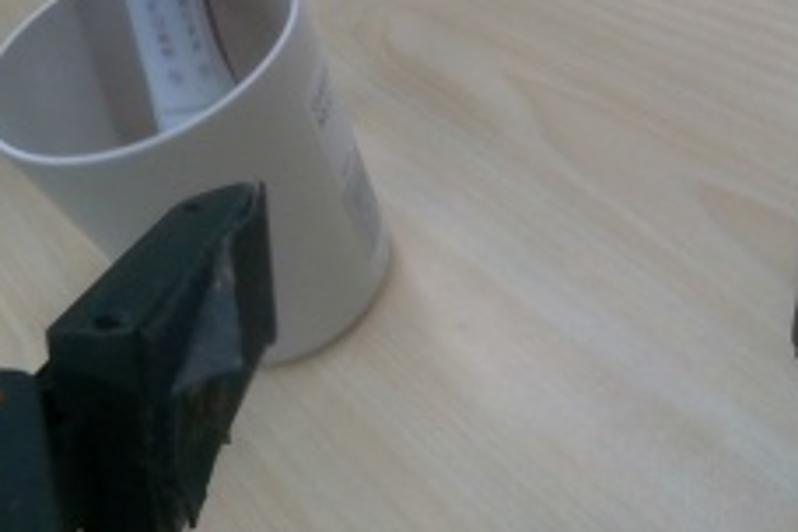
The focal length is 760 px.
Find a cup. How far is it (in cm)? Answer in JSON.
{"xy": [61, 99], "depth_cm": 19.1}
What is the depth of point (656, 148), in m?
0.255
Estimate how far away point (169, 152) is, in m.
0.152
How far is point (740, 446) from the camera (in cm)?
18.8
